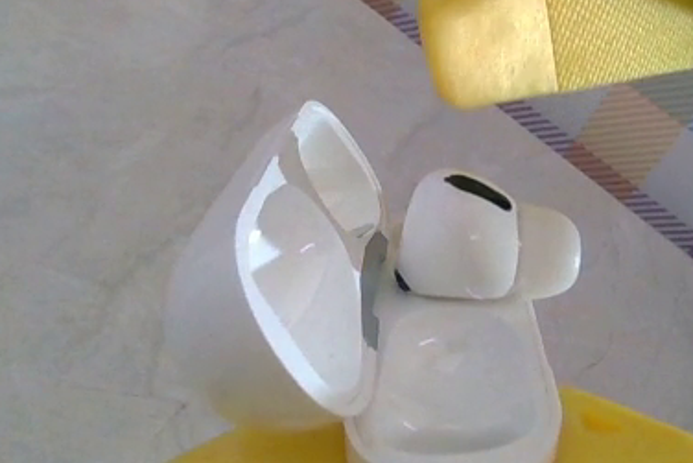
### the white plastic earbud at (x=474, y=244), width
(A) 6.3 cm
(B) 1.4 cm
(C) 3.0 cm
(D) 13.6 cm
B

### What is the real-world size of the white plastic earbud at (x=474, y=244) at its longest?
(A) 4.1 cm
(B) 2.2 cm
B

